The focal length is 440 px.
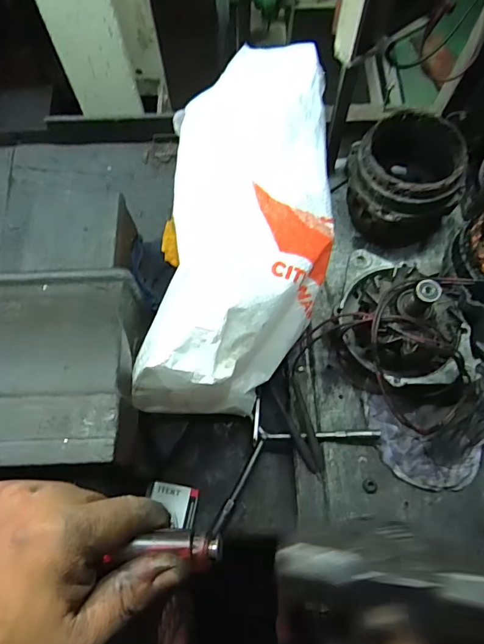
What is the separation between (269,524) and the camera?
1.707 ft

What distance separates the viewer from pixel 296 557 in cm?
23.1

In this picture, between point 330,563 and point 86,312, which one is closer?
point 330,563

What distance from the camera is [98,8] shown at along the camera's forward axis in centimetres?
64.0

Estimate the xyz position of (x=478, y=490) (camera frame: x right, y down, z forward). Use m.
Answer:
(0.263, 0.189, 0.496)

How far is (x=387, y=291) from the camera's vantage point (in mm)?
471

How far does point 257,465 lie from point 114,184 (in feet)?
1.58

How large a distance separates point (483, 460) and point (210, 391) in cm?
32.7

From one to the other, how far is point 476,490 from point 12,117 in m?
1.12

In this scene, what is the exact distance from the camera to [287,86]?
1.624 feet

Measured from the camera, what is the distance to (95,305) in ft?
1.25

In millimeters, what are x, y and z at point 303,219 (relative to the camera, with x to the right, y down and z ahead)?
(59, -99, 428)

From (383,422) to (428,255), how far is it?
24.2cm

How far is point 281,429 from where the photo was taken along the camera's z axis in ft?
1.80

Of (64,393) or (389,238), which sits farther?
(389,238)

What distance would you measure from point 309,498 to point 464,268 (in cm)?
31.0

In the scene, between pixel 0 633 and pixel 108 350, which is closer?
pixel 0 633

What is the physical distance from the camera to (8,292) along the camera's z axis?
0.42 metres

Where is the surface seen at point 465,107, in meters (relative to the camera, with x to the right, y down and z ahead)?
(0.289, -0.278, 0.576)

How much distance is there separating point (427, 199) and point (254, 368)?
27.6 cm

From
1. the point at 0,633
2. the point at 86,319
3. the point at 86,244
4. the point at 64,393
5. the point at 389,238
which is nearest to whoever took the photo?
the point at 0,633

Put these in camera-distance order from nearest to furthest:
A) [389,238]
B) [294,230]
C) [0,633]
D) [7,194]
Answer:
[0,633] < [294,230] < [389,238] < [7,194]

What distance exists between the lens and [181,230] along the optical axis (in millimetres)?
501
